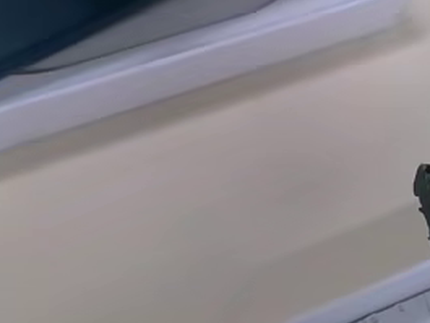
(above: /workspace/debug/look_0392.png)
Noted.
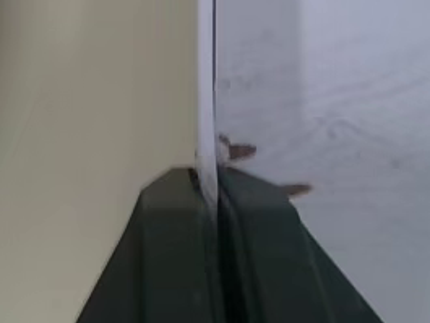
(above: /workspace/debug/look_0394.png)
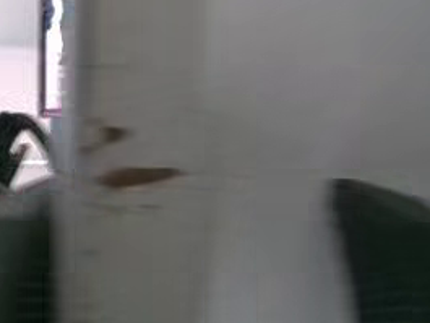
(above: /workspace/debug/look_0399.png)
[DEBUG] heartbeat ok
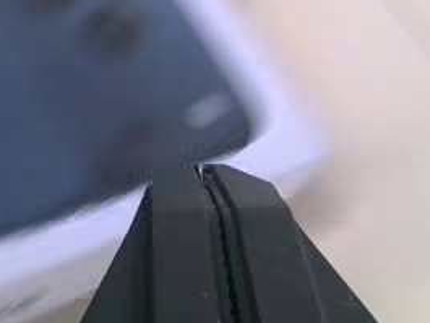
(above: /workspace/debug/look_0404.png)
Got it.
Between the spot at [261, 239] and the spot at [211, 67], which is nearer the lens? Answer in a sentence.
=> Between the spot at [211, 67] and the spot at [261, 239], the lens is nearest to the spot at [261, 239].
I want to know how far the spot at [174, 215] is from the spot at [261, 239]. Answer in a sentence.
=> Measured point to point, the spot at [174, 215] and the spot at [261, 239] are 0.011 metres apart.
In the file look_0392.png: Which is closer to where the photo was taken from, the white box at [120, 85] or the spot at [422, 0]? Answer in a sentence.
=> Looking at the white box at [120, 85] and the spot at [422, 0], what sits nearer the lens is the white box at [120, 85].
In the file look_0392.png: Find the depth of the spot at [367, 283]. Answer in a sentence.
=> The spot at [367, 283] sits 0.174 metres from the camera.
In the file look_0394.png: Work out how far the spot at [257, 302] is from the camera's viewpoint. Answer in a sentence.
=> The distance from the camera to the spot at [257, 302] is 0.066 metres.
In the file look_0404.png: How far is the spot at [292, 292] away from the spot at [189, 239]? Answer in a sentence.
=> A string stretched from the spot at [292, 292] to the spot at [189, 239] would measure 0.013 metres.
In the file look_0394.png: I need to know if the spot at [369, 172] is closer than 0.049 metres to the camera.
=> No.
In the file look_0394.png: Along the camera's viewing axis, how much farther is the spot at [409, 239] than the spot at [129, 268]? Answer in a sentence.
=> Along the viewing axis, the spot at [409, 239] lies beyond the spot at [129, 268] by 0.042 metres.
